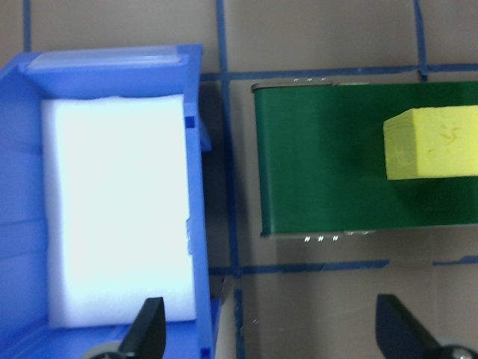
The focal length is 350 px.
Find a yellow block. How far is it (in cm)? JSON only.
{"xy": [430, 141], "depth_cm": 31.4}
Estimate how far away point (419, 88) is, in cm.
37.0
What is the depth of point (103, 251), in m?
0.395
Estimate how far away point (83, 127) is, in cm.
40.0
